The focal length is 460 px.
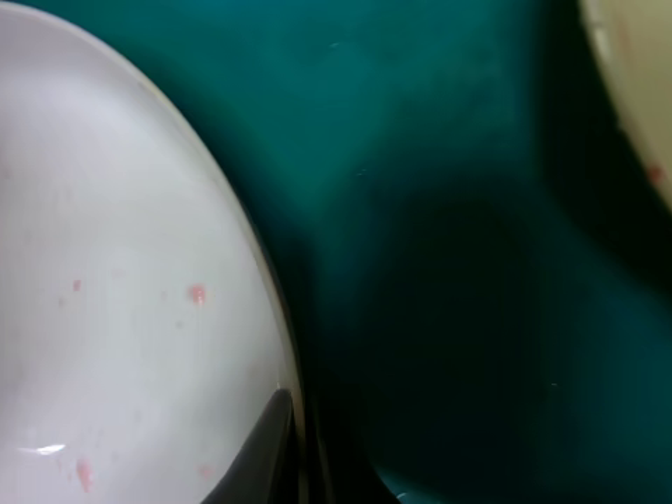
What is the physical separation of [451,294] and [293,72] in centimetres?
5.7

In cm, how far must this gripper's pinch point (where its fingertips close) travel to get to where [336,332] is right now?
1.9

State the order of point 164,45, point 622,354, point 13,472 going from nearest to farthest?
point 622,354, point 164,45, point 13,472

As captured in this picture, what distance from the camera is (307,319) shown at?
0.326ft

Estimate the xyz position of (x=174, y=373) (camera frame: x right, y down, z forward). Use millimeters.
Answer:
(-40, 30, 109)

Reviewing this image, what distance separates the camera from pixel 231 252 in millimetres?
103

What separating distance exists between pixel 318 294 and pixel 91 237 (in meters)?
0.063

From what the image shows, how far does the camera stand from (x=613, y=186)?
8.2 centimetres

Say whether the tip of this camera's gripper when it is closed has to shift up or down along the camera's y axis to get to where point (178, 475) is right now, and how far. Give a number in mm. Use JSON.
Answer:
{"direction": "down", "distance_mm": 22}

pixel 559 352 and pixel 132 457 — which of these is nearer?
pixel 559 352

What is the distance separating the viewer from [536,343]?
0.087 m

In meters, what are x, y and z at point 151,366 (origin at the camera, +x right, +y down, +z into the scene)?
(-0.046, 0.029, 0.111)

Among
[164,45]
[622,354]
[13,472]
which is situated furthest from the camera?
[13,472]

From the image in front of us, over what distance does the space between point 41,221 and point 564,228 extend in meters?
0.126

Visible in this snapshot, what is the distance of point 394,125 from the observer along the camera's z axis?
0.092 meters

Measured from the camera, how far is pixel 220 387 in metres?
0.106

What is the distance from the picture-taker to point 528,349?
0.288 feet

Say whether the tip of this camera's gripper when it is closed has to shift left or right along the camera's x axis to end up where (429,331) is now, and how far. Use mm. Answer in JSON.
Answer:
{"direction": "right", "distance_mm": 26}

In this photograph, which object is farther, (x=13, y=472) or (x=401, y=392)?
(x=13, y=472)

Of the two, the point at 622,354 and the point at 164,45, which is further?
the point at 164,45

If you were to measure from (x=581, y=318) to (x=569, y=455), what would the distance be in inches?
1.02

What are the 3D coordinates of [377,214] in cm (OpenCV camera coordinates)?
(0.8, -0.8, 9.4)

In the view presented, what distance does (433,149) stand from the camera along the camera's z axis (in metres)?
0.090

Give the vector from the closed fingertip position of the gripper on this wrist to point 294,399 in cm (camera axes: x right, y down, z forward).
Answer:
(-0.1, -0.3, 0.3)

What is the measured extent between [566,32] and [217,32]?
7.0 cm

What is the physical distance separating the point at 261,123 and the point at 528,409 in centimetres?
7.9

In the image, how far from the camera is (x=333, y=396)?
3.87 inches
